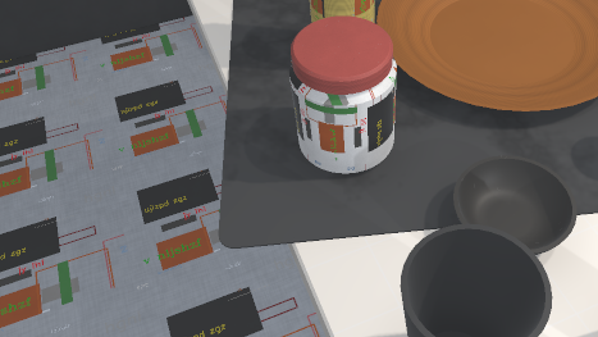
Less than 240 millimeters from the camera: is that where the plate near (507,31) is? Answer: no
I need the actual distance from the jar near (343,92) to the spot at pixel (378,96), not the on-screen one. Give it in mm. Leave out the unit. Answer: 25
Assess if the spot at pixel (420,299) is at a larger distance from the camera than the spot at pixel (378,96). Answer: no
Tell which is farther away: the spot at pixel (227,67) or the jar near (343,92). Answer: spot at pixel (227,67)
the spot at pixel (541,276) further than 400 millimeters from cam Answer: no
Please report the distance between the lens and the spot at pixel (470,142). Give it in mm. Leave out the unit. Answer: 447
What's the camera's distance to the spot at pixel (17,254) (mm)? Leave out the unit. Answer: 1564
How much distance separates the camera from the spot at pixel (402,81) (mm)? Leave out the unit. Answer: 499
